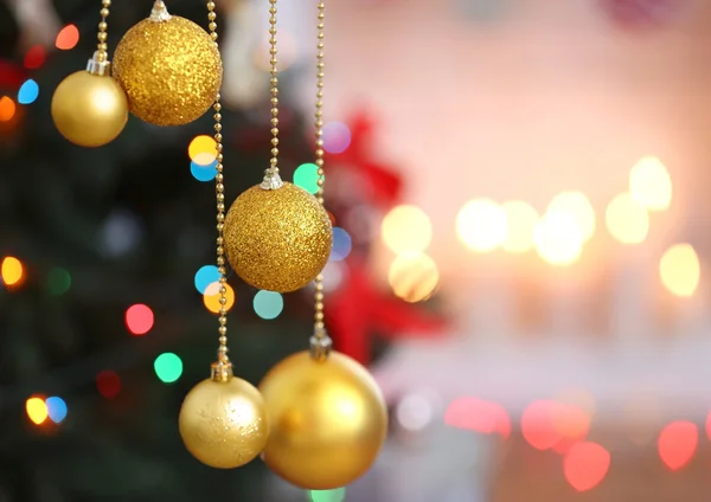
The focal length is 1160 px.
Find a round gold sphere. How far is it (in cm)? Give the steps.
Location: (322, 420)
Endpoints: (307, 352), (330, 489)
Span in pixels = sqrt((330 - 307)^2 + (489 - 352)^2) = 139 px
Actual span ≈ 8.0 cm
Distance from the camera = focal length * actual span / span in pixels = 1160 * 8.0 / 139 = 66.8 cm
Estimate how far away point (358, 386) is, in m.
0.67
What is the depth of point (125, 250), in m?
0.93
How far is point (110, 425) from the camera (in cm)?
91.7
